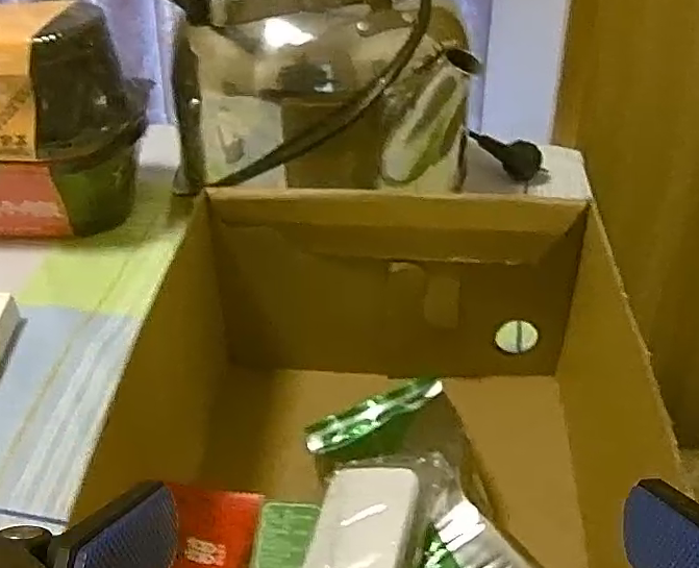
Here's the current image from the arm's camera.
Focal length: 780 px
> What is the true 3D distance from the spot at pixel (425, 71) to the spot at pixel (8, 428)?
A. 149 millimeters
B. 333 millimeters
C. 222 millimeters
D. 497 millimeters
B.
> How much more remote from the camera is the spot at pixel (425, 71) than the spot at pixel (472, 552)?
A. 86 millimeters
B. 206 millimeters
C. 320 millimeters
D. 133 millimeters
D.
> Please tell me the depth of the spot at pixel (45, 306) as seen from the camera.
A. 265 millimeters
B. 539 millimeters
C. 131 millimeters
B.
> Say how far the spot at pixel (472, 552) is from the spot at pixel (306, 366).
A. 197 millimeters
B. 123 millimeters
A.
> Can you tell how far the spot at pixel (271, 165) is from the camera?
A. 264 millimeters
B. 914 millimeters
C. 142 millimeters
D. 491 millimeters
D.
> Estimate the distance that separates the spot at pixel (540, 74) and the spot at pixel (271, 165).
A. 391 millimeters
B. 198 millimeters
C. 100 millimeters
A.
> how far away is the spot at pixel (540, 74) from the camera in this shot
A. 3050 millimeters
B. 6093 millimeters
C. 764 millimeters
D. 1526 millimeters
C.
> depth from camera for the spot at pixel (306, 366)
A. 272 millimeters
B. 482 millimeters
B.
